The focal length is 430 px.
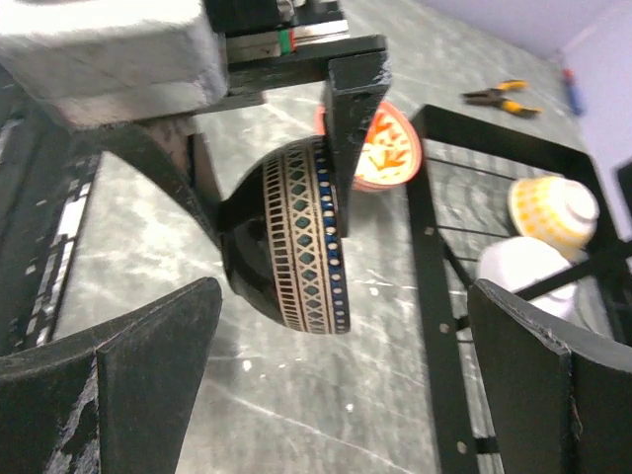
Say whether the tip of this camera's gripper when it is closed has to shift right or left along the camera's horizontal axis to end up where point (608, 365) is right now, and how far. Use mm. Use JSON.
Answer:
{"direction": "right", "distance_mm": 39}

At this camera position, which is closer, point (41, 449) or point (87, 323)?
point (41, 449)

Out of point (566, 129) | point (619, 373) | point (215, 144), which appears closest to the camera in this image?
point (619, 373)

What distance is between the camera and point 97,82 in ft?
0.313

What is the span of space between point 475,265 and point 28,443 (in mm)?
465

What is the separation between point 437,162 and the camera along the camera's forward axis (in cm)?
52.7

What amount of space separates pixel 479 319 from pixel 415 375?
29.1cm

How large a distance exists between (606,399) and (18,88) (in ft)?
1.473

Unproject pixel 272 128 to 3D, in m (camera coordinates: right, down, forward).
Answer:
(-0.046, -0.115, 0.461)

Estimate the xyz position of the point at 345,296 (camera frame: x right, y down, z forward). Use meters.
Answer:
(0.014, 0.028, 0.202)

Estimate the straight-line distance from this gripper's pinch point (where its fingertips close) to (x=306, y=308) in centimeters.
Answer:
6.1

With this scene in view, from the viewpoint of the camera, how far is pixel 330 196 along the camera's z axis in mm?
195

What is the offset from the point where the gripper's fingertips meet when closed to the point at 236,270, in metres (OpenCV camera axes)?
(-0.049, -0.001, 0.072)

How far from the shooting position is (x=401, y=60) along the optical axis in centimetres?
60.0

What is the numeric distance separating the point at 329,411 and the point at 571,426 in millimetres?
306

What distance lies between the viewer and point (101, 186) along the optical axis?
370mm

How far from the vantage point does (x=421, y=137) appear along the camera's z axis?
1.464 feet

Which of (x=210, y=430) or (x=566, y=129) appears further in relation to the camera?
(x=566, y=129)

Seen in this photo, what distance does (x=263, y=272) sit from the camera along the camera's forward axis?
210 mm

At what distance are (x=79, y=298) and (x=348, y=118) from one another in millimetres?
259

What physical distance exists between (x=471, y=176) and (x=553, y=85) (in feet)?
1.222

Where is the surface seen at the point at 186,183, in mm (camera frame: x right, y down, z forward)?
(-57, -24, 196)

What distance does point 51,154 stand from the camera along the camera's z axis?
363mm

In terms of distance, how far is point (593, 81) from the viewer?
725 millimetres

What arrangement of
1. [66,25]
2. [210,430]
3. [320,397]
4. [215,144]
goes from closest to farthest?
[66,25] → [210,430] → [320,397] → [215,144]

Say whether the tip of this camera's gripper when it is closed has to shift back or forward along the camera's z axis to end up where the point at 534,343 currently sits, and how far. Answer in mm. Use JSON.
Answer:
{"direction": "back", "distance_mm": 60}

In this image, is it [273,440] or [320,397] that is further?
[320,397]
